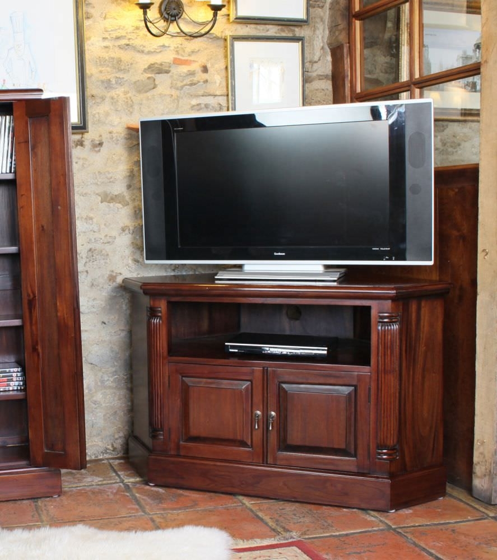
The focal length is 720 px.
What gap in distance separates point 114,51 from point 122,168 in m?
0.52

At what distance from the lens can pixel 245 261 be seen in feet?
9.86

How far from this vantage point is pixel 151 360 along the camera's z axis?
2.96 m

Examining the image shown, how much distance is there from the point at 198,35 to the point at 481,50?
1.29 m

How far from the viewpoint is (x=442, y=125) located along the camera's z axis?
2887 millimetres

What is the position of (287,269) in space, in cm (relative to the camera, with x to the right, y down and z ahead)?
(16, -5, 299)

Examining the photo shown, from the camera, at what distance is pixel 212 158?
3.03m

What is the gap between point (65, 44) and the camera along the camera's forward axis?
3.15 metres

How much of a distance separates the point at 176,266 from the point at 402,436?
134 centimetres

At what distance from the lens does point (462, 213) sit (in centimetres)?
283

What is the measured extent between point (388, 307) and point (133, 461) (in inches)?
54.8

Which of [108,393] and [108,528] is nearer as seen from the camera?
[108,528]

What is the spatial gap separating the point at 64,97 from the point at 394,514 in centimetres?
199

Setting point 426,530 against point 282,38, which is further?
point 282,38

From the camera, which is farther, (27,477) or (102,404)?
(102,404)

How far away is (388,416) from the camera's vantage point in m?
2.67

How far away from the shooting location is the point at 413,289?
8.66 ft

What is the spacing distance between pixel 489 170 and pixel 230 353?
4.02 feet

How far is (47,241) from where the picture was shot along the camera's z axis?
2809mm

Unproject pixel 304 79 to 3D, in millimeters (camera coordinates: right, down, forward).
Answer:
(267, -955, 3438)

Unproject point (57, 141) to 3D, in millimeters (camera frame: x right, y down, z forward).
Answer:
(-726, -527, 2740)
